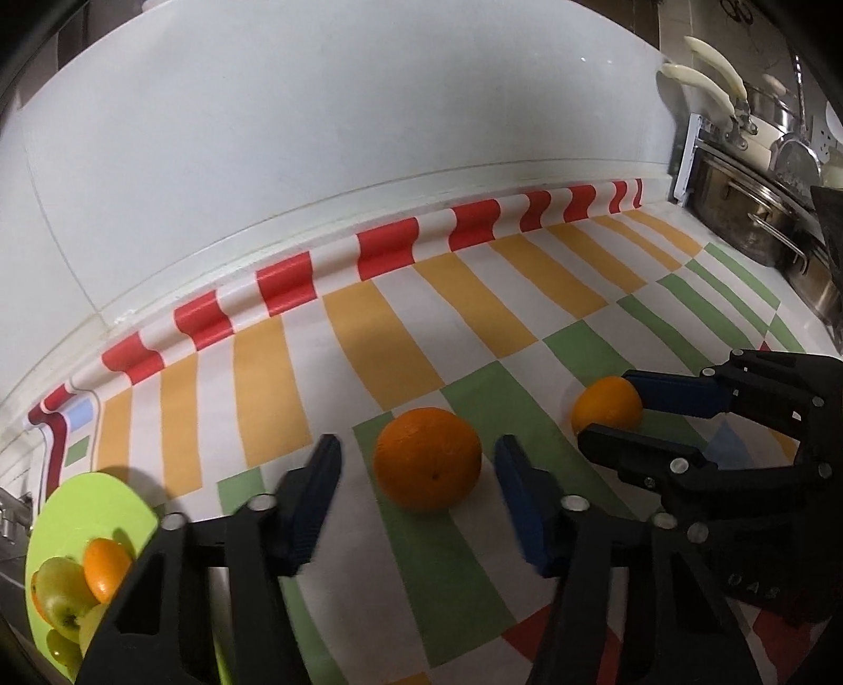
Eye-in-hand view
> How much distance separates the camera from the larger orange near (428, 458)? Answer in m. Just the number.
0.106
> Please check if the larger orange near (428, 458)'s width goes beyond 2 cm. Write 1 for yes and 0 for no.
1
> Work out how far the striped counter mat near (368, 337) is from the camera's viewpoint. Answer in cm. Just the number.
19.3
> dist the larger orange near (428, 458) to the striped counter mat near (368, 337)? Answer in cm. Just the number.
10.5
